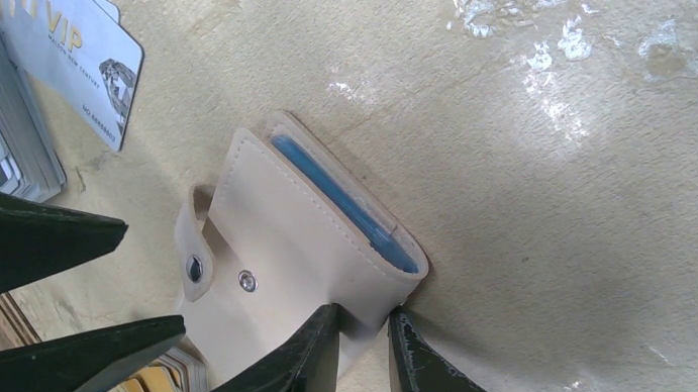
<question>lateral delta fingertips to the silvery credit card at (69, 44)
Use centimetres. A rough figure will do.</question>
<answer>left 14 centimetres</answer>
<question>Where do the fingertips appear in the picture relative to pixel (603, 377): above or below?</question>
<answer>above</answer>
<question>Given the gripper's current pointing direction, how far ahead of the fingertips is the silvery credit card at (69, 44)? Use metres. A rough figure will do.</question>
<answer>approximately 0.12 metres</answer>
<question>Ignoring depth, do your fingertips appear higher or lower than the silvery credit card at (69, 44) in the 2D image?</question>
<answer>lower</answer>
